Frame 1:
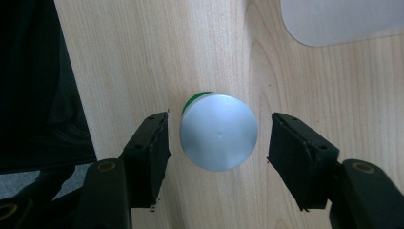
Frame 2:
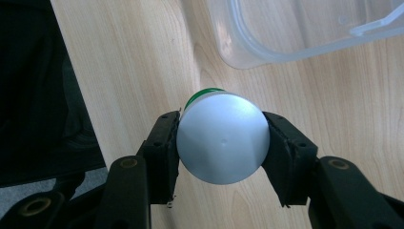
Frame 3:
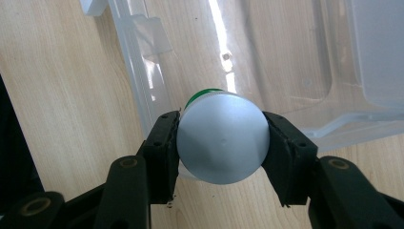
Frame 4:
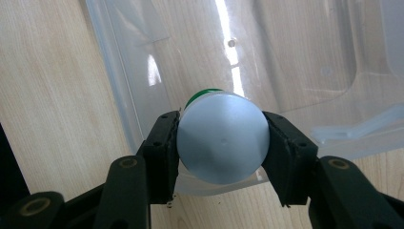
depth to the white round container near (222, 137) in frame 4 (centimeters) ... 8.6
